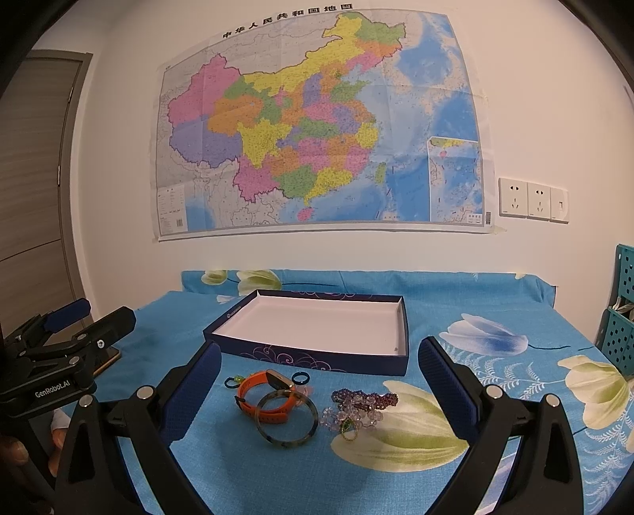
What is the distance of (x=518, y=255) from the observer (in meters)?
0.44

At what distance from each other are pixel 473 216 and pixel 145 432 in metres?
0.59

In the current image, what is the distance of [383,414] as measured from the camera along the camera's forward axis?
21.5 centimetres

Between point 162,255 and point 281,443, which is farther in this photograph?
point 162,255

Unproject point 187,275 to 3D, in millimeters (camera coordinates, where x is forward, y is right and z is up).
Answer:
(640, -383, -4)

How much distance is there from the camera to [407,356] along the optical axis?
0.26 metres

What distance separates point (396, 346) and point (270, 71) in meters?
0.66

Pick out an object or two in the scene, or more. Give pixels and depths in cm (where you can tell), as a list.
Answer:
- large coloured map (317, 126): 46.6 cm
- white wall (118, 253): 74.2 cm
- brown door (31, 166)

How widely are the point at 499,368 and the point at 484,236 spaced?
332mm

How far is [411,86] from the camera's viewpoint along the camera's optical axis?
0.39 metres

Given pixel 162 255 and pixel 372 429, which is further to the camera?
pixel 162 255

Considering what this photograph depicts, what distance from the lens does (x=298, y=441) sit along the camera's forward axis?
189mm

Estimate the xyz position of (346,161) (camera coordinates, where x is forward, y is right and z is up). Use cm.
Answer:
(47.9, 5.9, 24.1)

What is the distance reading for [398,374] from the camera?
268 millimetres

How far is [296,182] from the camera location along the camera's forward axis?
20.36 inches

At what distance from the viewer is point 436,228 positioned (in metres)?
0.48

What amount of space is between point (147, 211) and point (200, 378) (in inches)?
31.68

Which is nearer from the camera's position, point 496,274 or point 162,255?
point 496,274
